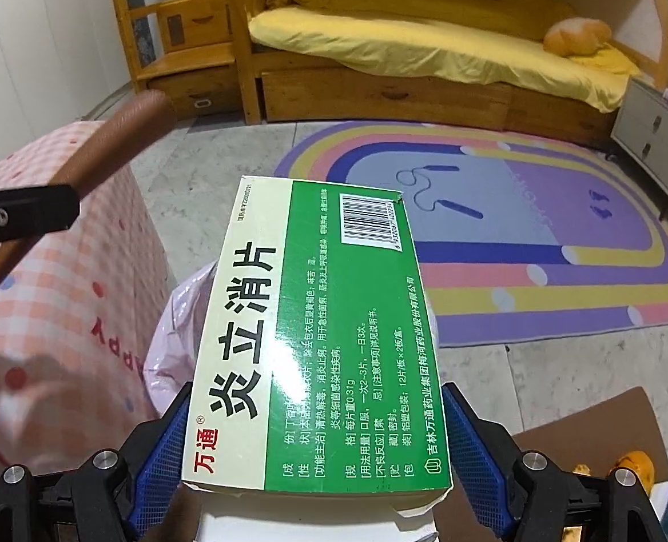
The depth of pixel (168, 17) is 113 centimeters.
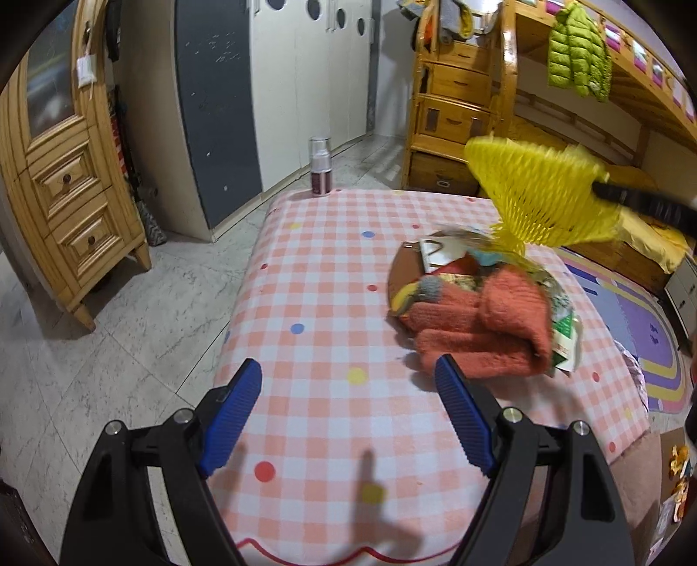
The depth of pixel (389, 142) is 220 centimeters.
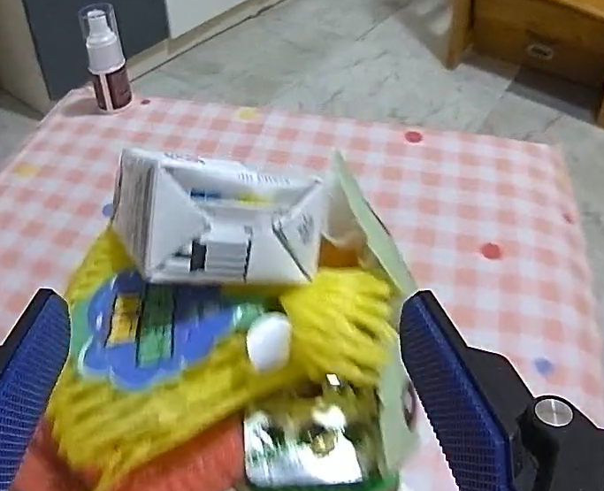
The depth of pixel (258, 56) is 139 centimeters.
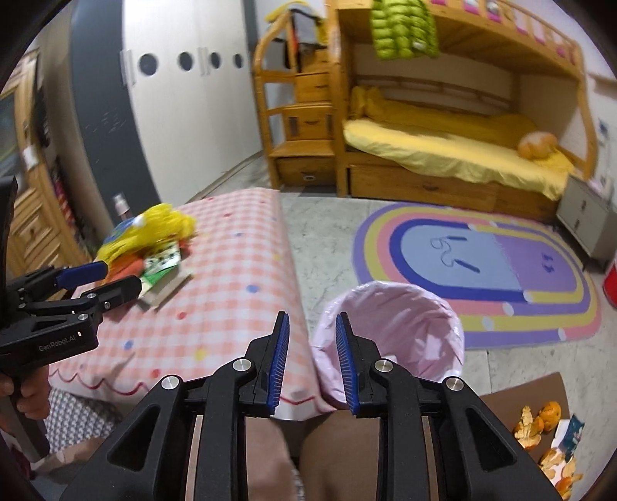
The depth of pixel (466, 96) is 166 centimeters.
